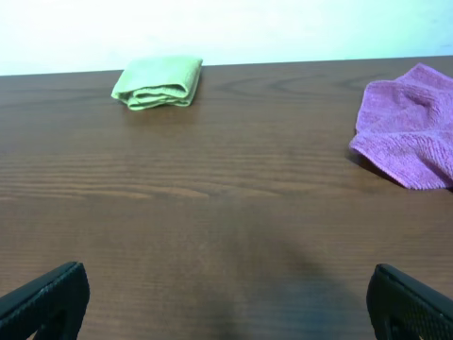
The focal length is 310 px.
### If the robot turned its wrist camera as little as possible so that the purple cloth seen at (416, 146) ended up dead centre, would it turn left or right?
right

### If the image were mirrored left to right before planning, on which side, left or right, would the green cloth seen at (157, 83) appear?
right

